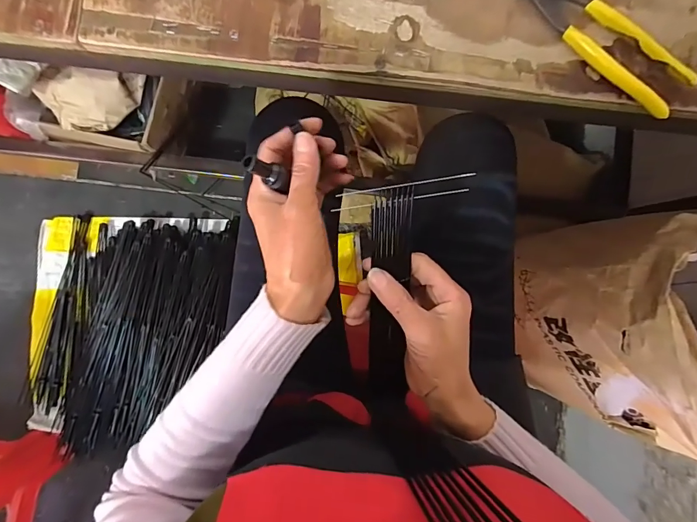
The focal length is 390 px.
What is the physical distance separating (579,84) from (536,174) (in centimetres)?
71.4

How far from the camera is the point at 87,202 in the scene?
1.036m

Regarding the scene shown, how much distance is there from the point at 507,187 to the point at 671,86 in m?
0.149

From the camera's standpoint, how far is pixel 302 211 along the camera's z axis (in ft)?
0.920

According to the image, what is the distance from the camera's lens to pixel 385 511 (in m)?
0.225

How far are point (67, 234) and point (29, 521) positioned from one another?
666 mm

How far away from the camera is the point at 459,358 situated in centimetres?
30.8

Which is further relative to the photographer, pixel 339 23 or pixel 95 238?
pixel 95 238

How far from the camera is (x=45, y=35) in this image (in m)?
0.317

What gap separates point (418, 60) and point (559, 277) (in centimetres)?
45.6

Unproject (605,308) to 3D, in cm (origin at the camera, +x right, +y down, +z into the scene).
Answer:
(35.2, 6.3, 55.3)

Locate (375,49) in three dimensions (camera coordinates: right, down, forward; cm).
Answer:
(2.3, -18.2, 32.9)

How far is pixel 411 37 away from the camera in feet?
1.083

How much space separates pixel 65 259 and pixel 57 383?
1.040 feet

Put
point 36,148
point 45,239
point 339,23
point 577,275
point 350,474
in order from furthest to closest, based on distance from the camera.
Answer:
point 45,239 → point 36,148 → point 577,275 → point 339,23 → point 350,474

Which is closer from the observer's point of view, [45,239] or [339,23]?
[339,23]

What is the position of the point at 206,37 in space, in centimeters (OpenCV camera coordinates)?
(-12.2, -19.2, 32.4)

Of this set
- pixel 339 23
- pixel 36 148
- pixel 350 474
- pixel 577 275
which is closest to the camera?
pixel 350 474

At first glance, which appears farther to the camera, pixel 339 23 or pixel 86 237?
pixel 86 237

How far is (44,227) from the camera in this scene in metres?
0.993

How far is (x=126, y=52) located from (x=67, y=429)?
37.58 inches

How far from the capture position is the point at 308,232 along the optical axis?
281 millimetres

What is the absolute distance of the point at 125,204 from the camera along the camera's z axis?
104.9 cm
